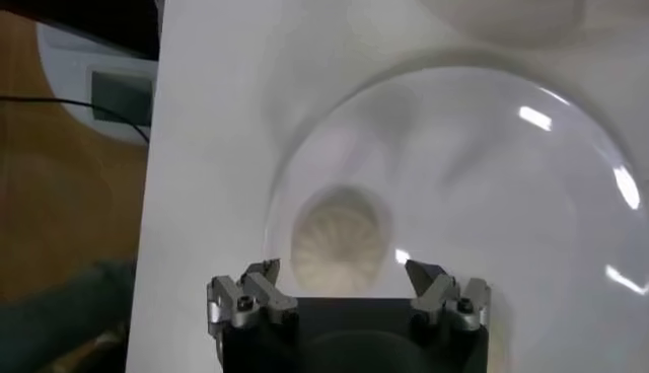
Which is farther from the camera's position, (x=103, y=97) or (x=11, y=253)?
(x=11, y=253)

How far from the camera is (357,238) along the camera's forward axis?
0.299 m

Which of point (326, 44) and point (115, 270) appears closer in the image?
point (326, 44)

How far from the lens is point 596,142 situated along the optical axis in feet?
0.893

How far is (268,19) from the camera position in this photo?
0.301 meters

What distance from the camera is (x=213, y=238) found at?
0.320 meters

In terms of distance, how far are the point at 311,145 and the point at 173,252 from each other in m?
0.174

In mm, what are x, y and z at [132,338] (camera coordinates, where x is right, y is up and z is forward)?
(-199, -153, 335)

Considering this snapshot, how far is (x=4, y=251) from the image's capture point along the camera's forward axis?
108.8 cm

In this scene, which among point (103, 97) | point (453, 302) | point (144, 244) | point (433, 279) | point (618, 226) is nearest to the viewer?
point (453, 302)

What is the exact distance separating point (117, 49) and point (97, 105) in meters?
0.170

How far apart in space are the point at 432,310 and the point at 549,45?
0.864 feet

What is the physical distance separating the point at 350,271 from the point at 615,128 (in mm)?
258

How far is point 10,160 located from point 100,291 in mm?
601

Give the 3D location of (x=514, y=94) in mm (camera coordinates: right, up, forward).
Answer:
(154, 77, 272)

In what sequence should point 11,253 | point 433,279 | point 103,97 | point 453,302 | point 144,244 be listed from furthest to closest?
point 11,253
point 103,97
point 144,244
point 433,279
point 453,302

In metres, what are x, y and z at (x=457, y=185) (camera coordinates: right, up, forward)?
(0.114, 0.002, 0.291)

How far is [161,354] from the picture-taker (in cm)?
33.3

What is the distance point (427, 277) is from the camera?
0.618ft

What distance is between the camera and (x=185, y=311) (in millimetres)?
327

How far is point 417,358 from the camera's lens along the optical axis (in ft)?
0.407

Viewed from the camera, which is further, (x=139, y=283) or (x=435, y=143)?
(x=139, y=283)

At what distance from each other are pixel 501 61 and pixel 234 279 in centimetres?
31.3
